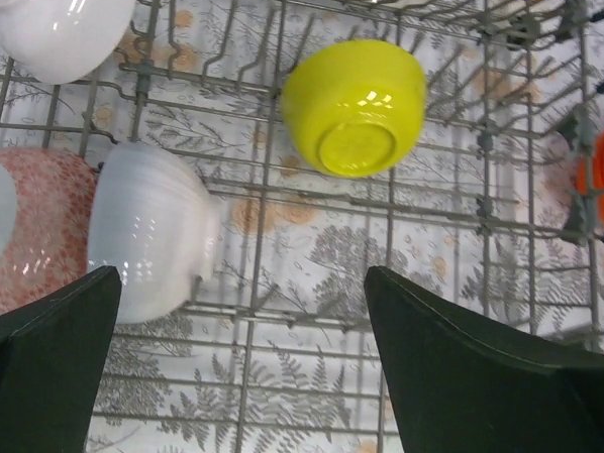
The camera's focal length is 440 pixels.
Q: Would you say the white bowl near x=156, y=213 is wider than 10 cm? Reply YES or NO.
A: NO
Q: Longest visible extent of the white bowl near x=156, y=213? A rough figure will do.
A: Probably 10 cm.
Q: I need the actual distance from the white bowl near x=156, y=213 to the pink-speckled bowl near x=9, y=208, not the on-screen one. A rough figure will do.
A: It comes to 8 cm.
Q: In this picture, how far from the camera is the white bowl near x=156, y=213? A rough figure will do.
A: That's 23 cm.
